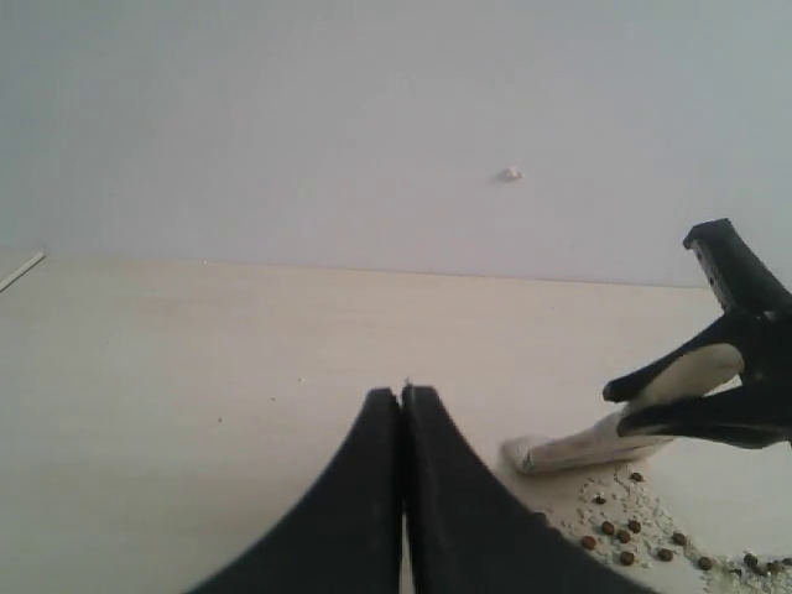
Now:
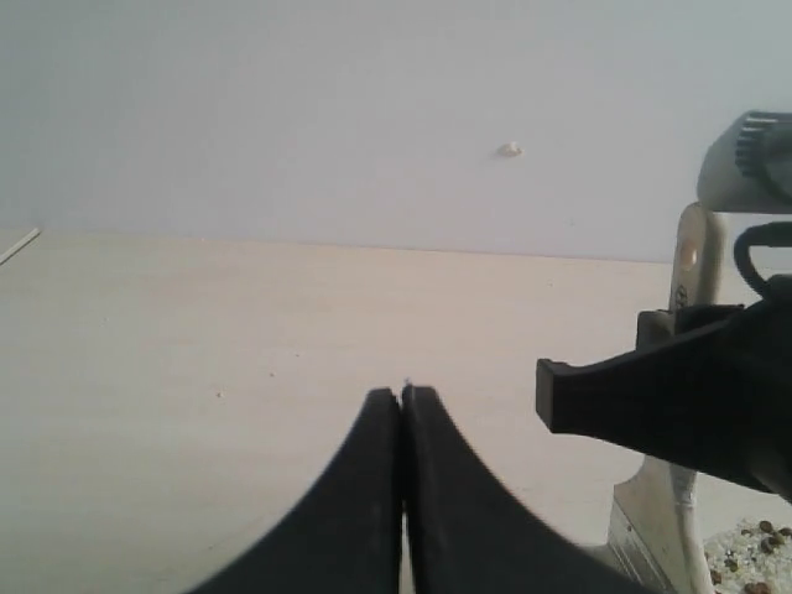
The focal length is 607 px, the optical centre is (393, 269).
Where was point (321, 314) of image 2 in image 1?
[322, 338]
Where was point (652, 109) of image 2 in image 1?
[651, 135]
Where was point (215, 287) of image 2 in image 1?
[218, 311]
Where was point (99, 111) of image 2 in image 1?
[105, 137]
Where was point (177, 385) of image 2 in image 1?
[178, 410]
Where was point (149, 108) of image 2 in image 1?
[154, 133]
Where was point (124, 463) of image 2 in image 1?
[124, 490]
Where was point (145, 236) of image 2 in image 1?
[148, 259]
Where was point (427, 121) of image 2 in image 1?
[428, 147]
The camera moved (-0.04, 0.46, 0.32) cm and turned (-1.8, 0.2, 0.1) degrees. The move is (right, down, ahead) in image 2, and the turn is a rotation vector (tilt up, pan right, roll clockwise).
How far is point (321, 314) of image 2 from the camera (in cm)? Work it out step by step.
In image 1: (322, 338)
Lens distortion: small
Without the rotation = (322, 338) rotated by (1.8, -0.2, -0.1) degrees = (320, 319)
Parallax in y = 319 - 314 = 5 px, too small to triangulate
Depth ~ 56.8 cm
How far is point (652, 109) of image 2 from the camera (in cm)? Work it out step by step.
In image 1: (651, 135)
Lens distortion: small
Without the rotation = (651, 135) rotated by (1.8, -0.2, -0.1) degrees = (650, 115)
Parallax in y = 115 - 109 = 6 px, too small to triangulate
Depth ~ 63.2 cm
